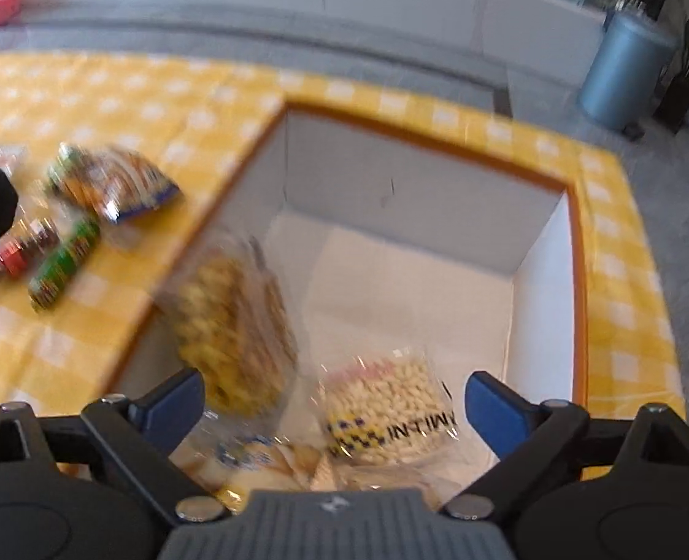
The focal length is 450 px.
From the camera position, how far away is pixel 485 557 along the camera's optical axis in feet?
0.16

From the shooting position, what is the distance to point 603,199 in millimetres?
463

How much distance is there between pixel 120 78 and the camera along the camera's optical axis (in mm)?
485

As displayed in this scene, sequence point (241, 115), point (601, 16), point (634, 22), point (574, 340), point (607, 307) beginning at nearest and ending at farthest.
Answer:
point (574, 340), point (607, 307), point (241, 115), point (634, 22), point (601, 16)

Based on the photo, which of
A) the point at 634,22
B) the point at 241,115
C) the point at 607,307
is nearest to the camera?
the point at 607,307

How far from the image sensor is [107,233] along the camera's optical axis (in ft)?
1.15

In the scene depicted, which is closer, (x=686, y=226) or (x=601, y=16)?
(x=686, y=226)

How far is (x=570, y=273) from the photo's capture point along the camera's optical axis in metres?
0.25

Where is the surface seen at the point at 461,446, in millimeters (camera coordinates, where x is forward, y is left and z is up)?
(265, -72, -102)

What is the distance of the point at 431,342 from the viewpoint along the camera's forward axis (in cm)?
33.1

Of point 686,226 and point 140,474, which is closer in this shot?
point 140,474

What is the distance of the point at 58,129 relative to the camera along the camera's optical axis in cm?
42.4

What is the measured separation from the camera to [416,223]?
1.167ft

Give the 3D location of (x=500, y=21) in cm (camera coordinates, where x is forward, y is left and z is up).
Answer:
(133.4, -53.9, 87.9)

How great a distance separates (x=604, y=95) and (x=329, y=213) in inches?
53.84

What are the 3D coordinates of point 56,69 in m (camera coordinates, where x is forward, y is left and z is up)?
(0.498, 0.398, 0.290)

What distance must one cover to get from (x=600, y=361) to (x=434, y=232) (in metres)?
0.18

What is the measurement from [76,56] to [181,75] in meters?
0.20

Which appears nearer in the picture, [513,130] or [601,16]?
[513,130]

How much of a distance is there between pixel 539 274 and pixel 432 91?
3.673ft

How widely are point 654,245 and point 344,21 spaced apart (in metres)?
1.25

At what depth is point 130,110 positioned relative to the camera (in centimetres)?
44.9

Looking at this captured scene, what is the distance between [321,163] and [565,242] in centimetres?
18.1
